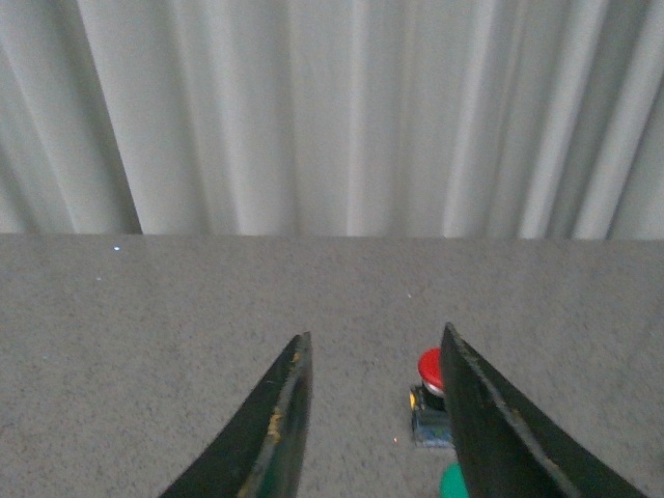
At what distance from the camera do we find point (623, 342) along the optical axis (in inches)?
16.59

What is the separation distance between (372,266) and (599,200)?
33.5 cm

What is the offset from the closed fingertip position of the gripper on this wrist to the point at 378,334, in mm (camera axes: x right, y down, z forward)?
(41, 63, 341)

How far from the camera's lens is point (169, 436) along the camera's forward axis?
13.35 inches

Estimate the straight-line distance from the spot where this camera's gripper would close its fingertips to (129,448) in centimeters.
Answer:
31.5

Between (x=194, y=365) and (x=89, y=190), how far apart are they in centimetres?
38.1

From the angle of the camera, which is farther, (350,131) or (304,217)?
(304,217)

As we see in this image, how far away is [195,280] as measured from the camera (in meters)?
0.55

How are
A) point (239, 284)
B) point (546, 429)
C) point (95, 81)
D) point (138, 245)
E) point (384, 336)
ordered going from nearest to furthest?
point (546, 429), point (384, 336), point (239, 284), point (95, 81), point (138, 245)

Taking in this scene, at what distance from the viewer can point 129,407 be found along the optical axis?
36.5cm

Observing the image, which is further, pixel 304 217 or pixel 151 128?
pixel 304 217

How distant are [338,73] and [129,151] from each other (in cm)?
31.2

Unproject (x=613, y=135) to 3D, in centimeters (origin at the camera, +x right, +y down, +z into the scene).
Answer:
(36.9, -15.7, 53.6)

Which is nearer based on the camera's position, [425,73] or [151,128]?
[425,73]

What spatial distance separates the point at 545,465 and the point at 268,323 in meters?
0.42

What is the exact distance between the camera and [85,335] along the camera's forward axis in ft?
1.49

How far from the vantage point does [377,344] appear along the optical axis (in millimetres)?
429

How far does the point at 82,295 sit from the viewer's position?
0.52m

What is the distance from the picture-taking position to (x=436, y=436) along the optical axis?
320 mm

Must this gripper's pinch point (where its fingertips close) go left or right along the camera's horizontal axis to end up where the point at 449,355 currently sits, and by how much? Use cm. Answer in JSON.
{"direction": "right", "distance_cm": 1.8}

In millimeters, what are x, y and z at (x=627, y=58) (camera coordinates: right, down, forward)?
(363, -241, 503)

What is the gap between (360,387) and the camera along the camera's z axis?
380 mm

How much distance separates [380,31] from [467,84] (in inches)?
5.02

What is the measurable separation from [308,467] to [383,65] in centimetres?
45.8

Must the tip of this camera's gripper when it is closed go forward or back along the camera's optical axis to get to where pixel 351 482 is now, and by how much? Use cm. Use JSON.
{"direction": "forward", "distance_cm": 20.0}

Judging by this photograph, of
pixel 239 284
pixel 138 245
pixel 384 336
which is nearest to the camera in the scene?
pixel 384 336

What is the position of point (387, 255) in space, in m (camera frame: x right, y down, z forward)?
(0.080, 0.001, 0.591)
